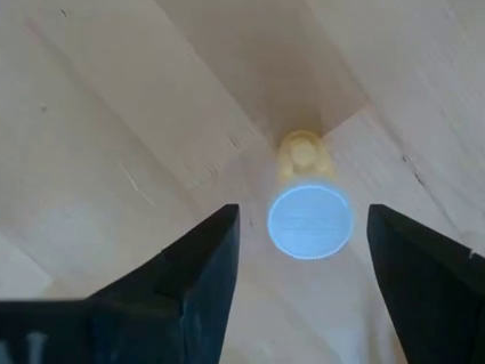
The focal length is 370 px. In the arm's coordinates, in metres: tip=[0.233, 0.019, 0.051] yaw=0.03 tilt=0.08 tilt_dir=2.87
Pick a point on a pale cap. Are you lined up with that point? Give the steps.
Pale cap: at (308, 224)
Spot straight below the gripper: (307, 219)
Error right in the image ≈ 0.001 m
Error up in the image ≈ -0.002 m
Image right, in the arm's axes = (cos(yaw), sin(yaw)) = (cos(0.03), sin(0.03)) = (1.000, 0.030)
Image up, in the arm's axes = (-sin(yaw), cos(yaw)) = (-0.030, 1.000)
Move = error right * image right + error up * image up = 0.001 * (1.000, 0.030) + (-0.002) * (-0.030, 1.000) = (0.001, -0.002) m
Target = tip + move = (0.233, 0.019) + (0.001, -0.002) = (0.234, 0.017) m
Length of the move = sqrt(0.001^2 + (-0.002)^2) = 0.002 m
Lined up (within 0.02 m)? 0.002 < 0.02, so yes
